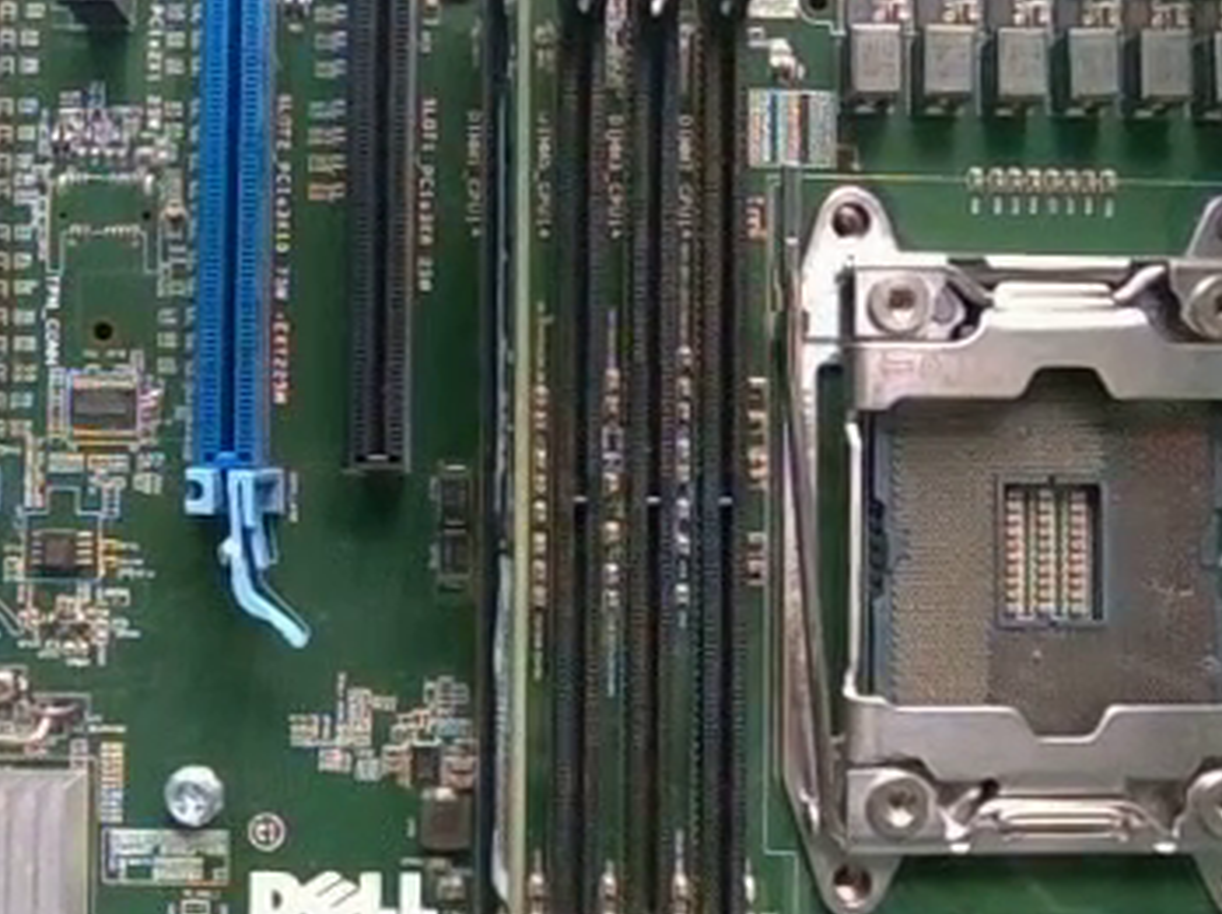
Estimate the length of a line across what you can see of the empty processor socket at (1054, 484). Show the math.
True size ≈ 8.5 cm
Opposite edges: (1053, 255), (1058, 854)
Size in pixels = √((1058 − 1053)² + (854 − 255)²) = 599 px
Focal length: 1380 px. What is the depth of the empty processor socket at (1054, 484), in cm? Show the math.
Depth = focal length × true size ÷ size in pixels = 1380 × 8.5 ÷ 599 = 19.6 cm
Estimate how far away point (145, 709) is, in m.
0.197
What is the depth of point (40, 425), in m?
0.198
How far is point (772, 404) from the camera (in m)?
0.198
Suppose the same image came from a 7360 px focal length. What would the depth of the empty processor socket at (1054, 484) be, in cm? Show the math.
Depth = focal length × true size ÷ size in pixels = 7360 × 8.5 ÷ 599 = 104.4 cm
